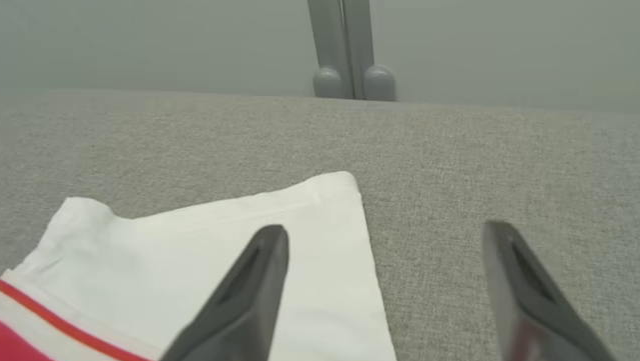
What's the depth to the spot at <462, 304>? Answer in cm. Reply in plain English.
The estimated depth of the spot at <462, 304> from the camera is 17.8 cm.

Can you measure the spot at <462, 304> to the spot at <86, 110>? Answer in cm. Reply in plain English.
Measured point to point, the spot at <462, 304> and the spot at <86, 110> are 30.2 cm apart.

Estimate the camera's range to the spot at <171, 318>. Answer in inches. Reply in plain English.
From the viewpoint of this photo, the spot at <171, 318> is 7.4 in away.

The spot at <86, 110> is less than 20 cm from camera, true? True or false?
False

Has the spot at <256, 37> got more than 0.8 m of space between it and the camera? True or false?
False

